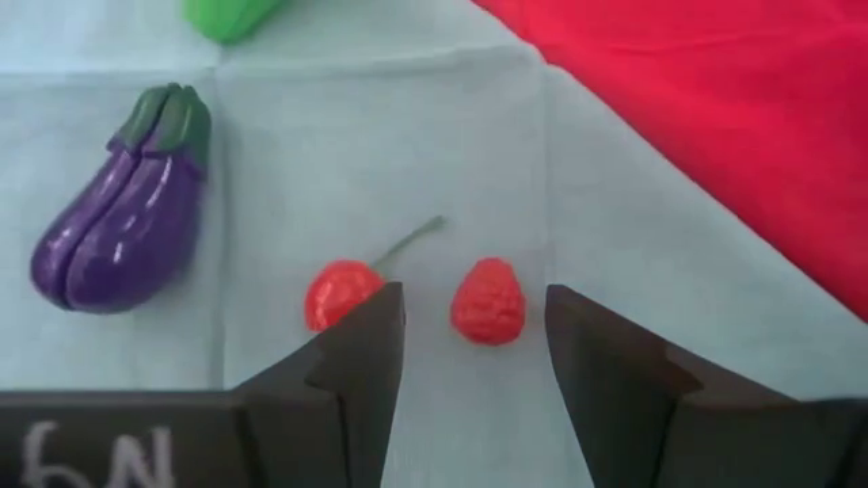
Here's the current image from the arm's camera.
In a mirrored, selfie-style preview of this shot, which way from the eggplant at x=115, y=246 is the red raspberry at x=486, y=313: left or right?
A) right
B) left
B

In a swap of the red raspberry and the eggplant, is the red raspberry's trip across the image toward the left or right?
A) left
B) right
A

